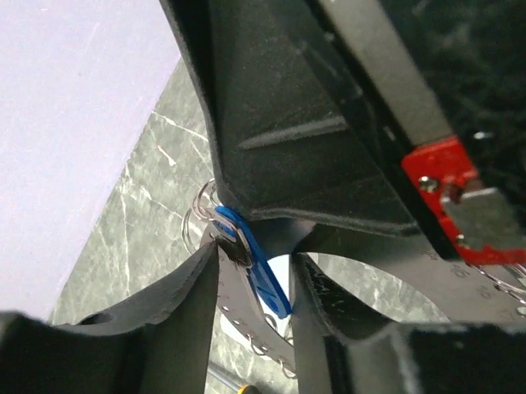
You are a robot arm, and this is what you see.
How far is the blue-tagged key from the end of the gripper fingers? Roughly is fine. Spell it out.
two centimetres
